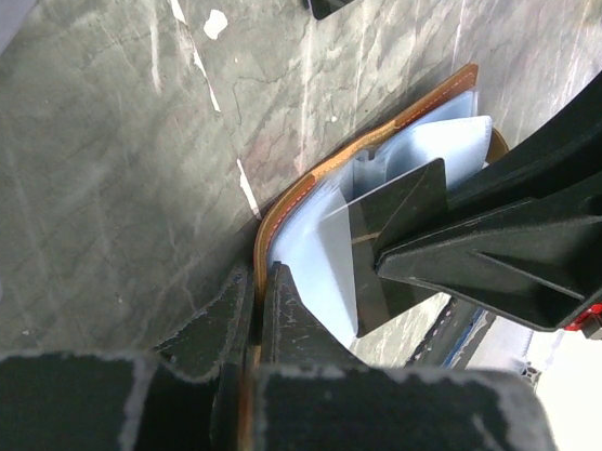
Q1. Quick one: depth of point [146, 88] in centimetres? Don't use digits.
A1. Eleven centimetres.

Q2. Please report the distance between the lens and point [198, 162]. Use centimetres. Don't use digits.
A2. Twelve centimetres.

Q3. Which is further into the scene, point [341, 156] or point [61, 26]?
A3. Point [341, 156].

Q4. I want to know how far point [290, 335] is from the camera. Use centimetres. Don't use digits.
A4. Nine centimetres.

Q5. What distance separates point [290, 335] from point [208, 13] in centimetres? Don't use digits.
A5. Eight centimetres.

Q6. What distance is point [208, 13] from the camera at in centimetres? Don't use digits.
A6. Eleven centimetres.

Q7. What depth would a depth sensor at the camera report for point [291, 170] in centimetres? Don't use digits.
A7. Sixteen centimetres.

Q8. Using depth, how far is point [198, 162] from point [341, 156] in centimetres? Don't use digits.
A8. Six centimetres.

